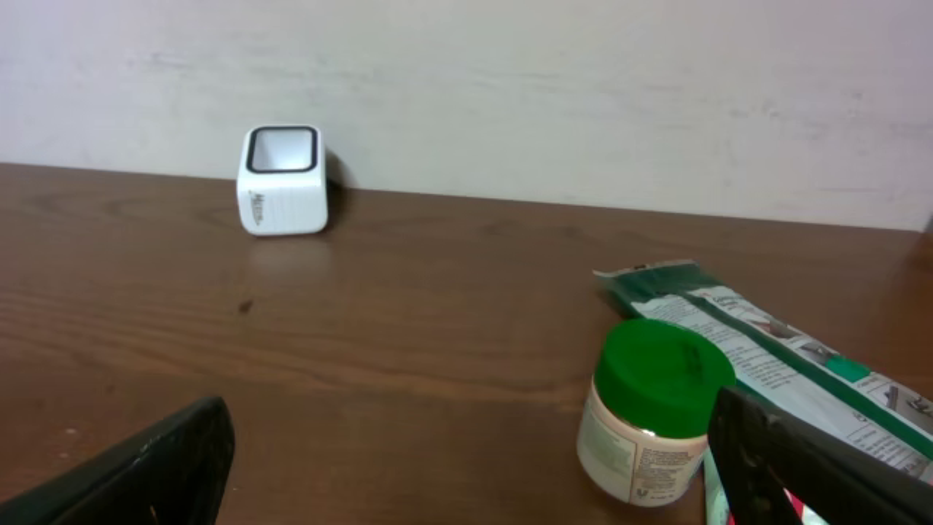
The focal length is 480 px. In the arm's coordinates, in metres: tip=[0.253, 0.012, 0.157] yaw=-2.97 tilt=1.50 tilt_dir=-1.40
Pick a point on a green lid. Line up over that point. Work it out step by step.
Green lid: pixel (665, 371)
Going straight down, the gripper lands: below the image
Error right in the image ~ 0.104 m
Error up in the image ~ 0.113 m
Image right, in the arm's axes = (cos(yaw), sin(yaw)) = (cos(-2.97), sin(-2.97)) = (-0.985, -0.171)
Image up, in the arm's axes = (-sin(yaw), cos(yaw)) = (0.171, -0.985)
Move = error right * image right + error up * image up = 0.104 * (-0.985, -0.171) + 0.113 * (0.171, -0.985) = (-0.083, -0.129) m
Goal = tip + move = (0.253, 0.012) + (-0.083, -0.129) = (0.170, -0.117) m
Distance to move = sqrt((-0.083)**2 + (-0.129)**2) = 0.153 m
Lined up before moving (within 0.02 m)? 0.153 >= 0.02, so no
